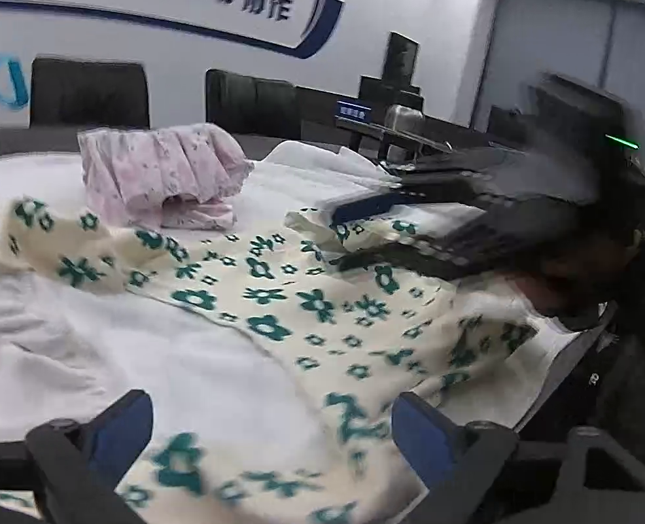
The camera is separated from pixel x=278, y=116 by 205.3 centimeters.
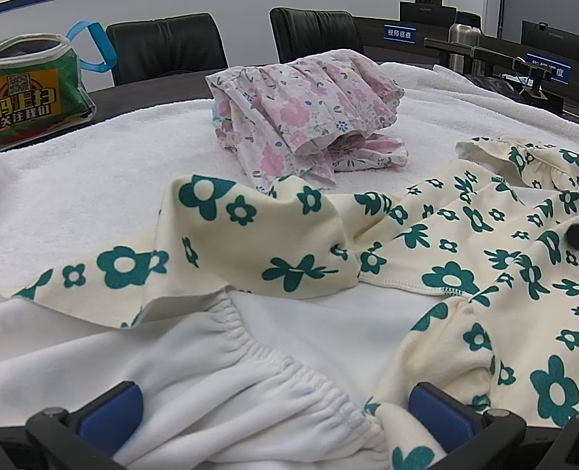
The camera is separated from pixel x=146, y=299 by 14.1 centimeters.
